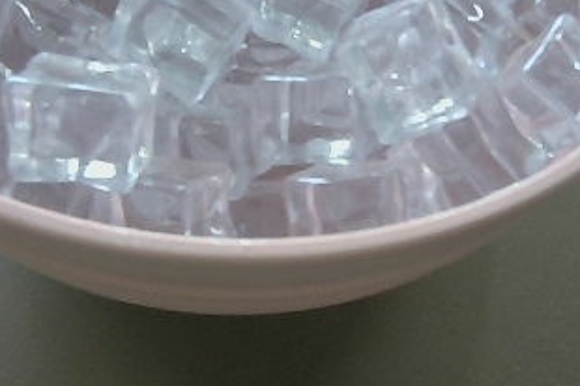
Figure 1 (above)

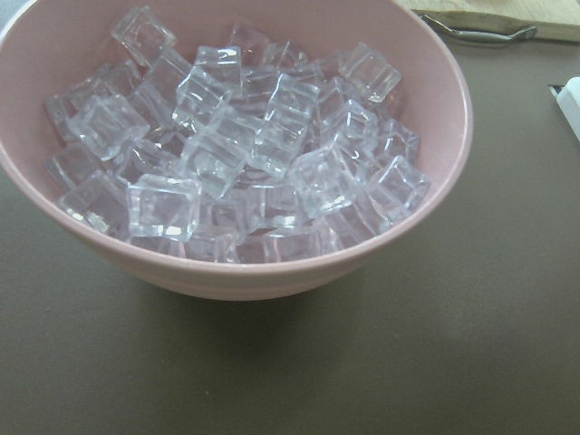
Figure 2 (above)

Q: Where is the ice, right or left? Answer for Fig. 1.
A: left
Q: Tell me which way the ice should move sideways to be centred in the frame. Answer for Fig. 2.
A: right
